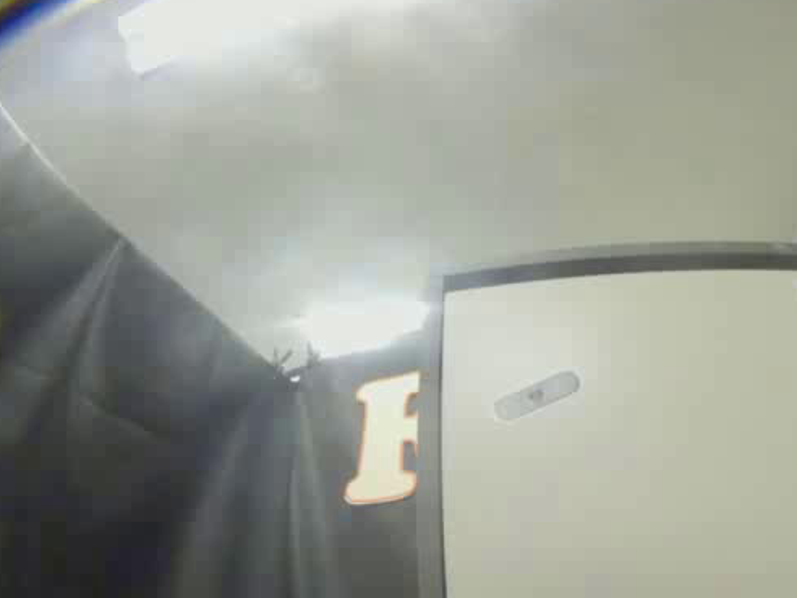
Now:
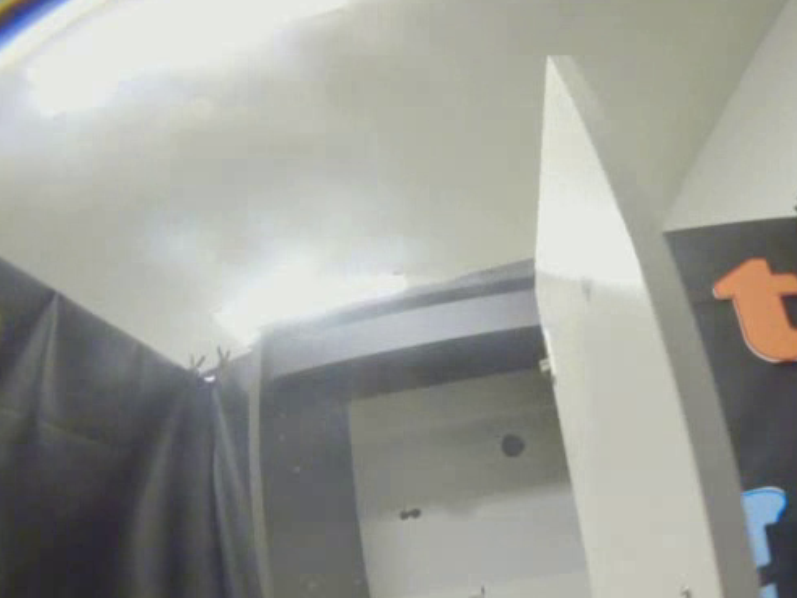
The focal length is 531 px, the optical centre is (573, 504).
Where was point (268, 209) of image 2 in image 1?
[370, 203]
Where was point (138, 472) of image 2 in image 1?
[201, 480]
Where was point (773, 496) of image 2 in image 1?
out of view
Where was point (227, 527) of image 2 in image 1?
[310, 558]
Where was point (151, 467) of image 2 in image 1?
[219, 475]
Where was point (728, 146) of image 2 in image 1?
out of view
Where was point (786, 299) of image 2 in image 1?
out of view
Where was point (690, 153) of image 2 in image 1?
out of view
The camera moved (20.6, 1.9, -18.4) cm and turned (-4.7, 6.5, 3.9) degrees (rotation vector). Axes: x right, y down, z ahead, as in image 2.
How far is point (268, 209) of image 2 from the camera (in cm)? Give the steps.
In image 1: (370, 203)
Lens distortion: too large to triangulate
Depth by eye ≈ 147.5 cm
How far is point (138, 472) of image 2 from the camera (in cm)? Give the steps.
In image 1: (201, 480)
Lens distortion: too large to triangulate
Depth by eye ≈ 79.5 cm
